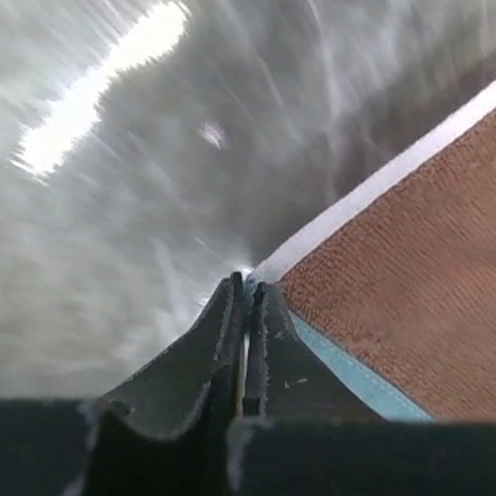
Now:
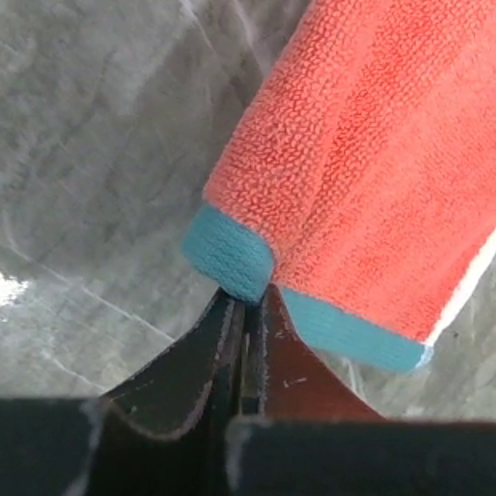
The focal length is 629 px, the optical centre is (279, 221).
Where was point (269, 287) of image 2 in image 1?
on the gripper
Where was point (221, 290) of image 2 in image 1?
on the gripper
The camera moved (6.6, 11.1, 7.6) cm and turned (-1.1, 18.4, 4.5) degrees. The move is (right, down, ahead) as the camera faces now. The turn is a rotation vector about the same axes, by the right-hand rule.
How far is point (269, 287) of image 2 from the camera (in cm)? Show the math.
In image 1: it moves with the camera, so can't triangulate
Depth by eye ≈ 13.9 cm
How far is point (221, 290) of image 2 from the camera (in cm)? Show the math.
In image 1: it moves with the camera, so can't triangulate
Depth by eye ≈ 13.6 cm
